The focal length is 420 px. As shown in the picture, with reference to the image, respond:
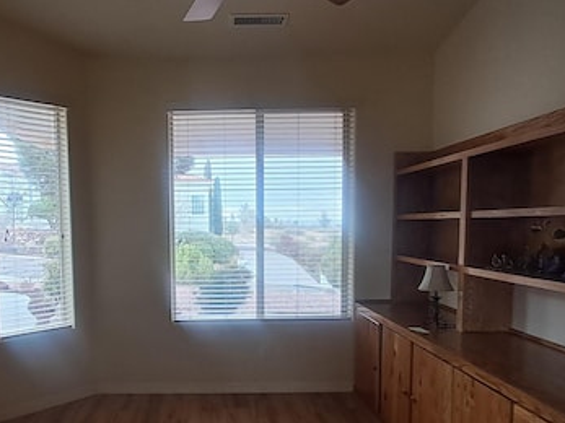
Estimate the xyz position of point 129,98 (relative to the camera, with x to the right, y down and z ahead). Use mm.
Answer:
(-1324, -953, 3534)

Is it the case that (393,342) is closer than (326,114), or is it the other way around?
(393,342)

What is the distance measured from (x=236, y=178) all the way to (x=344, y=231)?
1040 millimetres

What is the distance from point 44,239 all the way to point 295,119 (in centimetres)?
231

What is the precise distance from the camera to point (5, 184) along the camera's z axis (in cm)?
287

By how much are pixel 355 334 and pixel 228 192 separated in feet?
5.30

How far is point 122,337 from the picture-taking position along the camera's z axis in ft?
11.2

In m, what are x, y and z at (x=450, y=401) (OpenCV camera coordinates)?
(0.85, 0.99, 2.24)

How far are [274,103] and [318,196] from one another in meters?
0.87

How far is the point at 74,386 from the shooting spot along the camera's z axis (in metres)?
3.18

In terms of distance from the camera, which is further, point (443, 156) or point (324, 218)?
point (324, 218)

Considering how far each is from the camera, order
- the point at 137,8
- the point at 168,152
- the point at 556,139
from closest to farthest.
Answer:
the point at 556,139, the point at 137,8, the point at 168,152

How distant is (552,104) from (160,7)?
244 cm

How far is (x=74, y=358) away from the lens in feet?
10.5

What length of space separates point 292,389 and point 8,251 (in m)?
2.60

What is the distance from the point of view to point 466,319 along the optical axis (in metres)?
2.74

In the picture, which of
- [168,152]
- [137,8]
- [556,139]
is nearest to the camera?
[556,139]

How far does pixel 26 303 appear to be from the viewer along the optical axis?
2.92 metres

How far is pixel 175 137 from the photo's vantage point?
3596mm

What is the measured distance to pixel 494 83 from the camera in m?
3.14

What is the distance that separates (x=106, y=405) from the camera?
312 centimetres

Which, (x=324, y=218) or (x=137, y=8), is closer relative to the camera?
(x=137, y=8)

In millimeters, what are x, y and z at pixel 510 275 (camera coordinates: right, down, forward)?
(1141, 350, 2354)
